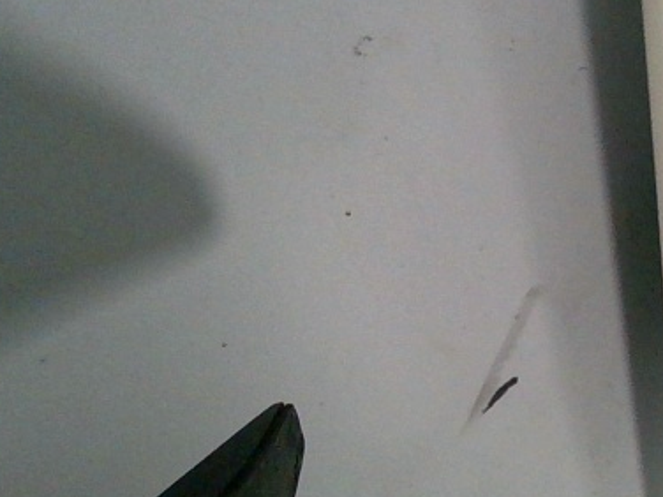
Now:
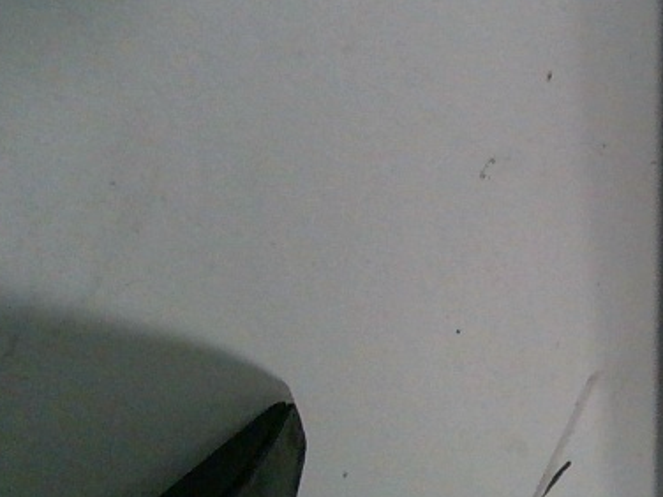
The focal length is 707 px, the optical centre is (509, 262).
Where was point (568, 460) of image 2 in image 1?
[514, 376]
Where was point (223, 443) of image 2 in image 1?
on the gripper
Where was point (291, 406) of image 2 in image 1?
on the gripper
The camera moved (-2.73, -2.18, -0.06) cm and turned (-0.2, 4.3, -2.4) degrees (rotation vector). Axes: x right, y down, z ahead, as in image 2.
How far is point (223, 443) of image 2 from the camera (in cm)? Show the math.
Match in image 1: it moves with the camera, so can't triangulate
Depth: about 9.0 cm
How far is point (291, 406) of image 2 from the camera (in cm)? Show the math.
Match in image 1: it moves with the camera, so can't triangulate
Depth: about 9.8 cm
